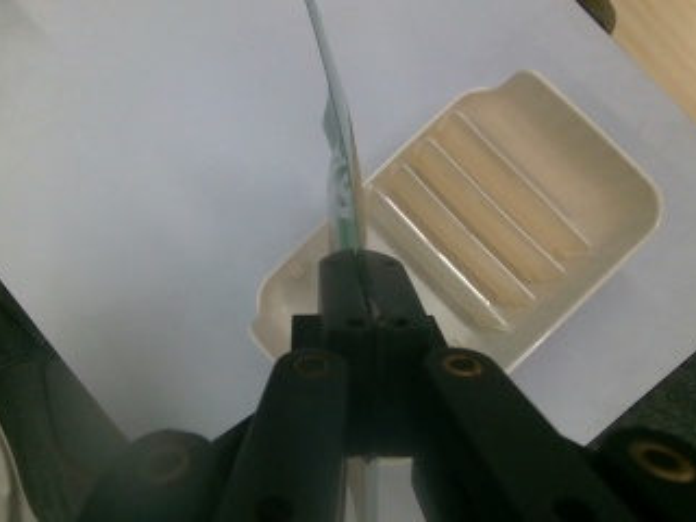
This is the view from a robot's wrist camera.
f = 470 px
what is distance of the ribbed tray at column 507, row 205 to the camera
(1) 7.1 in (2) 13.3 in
2
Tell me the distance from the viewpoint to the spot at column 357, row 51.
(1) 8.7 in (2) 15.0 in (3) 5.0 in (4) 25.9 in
2
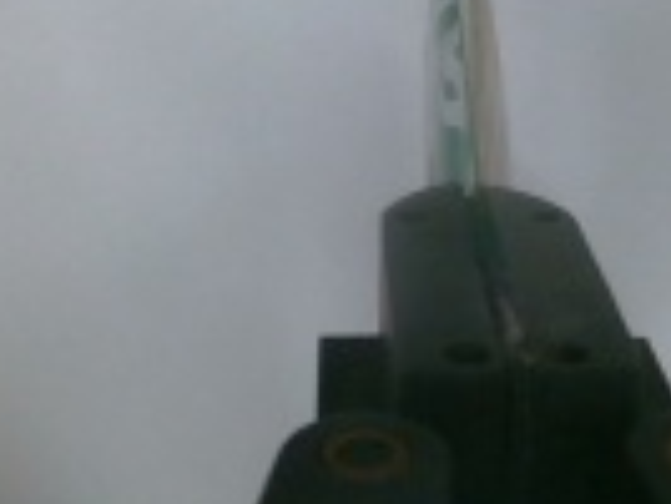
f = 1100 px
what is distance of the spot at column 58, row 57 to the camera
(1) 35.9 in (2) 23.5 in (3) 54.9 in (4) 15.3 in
4
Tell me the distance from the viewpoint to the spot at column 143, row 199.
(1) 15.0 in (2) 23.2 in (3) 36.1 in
1
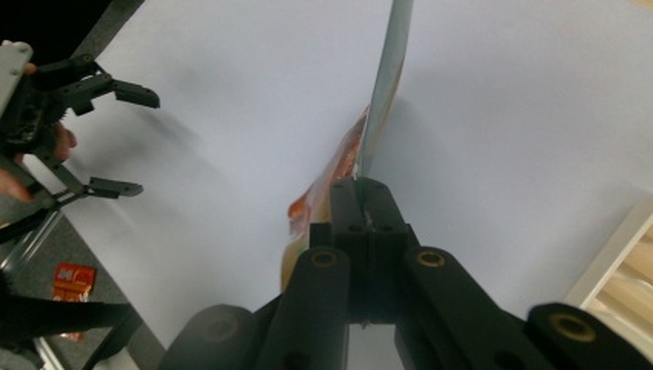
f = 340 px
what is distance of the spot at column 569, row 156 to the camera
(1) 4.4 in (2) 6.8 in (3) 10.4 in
3
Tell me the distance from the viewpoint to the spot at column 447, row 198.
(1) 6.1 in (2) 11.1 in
2
